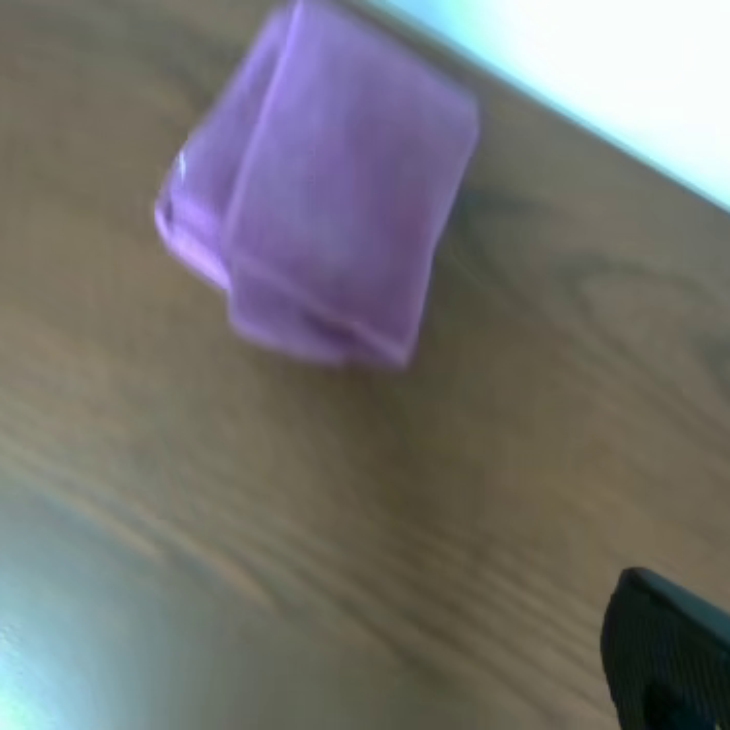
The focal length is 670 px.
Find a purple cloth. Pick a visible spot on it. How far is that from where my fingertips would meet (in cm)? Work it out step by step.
Where the fingertips would meet: at (285, 601), depth ≈ 9.5 cm
Purple cloth: at (308, 196), depth ≈ 31.0 cm
Ahead = object depth − fingertip depth = 31.0 − 9.5 = 21.5 cm
Right of the fingertips ≈ 0.8 cm
Down from the fingertips ≈ -11.1 cm
Total distance = √(ahead² + right² + down²) = √(21.5² + 0.8² + (-11.1)²) = 24.2 cm
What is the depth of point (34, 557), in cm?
32.5
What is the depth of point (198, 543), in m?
0.343
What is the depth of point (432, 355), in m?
0.387
